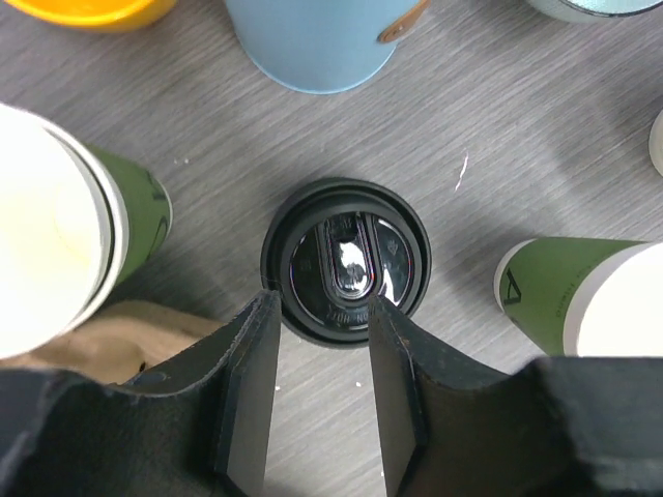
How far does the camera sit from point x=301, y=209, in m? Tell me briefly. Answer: Point x=301, y=209 is at a depth of 0.196 m.
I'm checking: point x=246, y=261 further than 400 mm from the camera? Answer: No
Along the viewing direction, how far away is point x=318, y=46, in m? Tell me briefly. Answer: Point x=318, y=46 has a depth from the camera of 0.171 m.
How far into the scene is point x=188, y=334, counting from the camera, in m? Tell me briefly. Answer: The estimated depth of point x=188, y=334 from the camera is 0.199 m.
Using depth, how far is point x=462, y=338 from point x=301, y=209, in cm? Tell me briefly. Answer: In the real scene, point x=462, y=338 and point x=301, y=209 are separated by 15.8 cm, point to point.
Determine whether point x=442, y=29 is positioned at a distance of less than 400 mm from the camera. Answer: Yes
